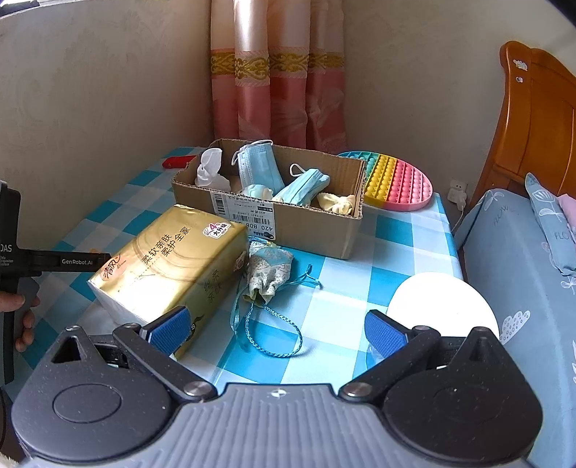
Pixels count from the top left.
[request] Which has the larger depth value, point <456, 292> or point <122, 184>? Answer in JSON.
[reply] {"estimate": "point <122, 184>"}
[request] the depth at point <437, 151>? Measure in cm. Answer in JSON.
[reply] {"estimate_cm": 99.8}
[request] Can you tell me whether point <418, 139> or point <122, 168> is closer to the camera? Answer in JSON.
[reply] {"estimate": "point <122, 168>"}
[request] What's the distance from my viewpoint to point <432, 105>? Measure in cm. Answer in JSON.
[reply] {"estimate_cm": 89.0}
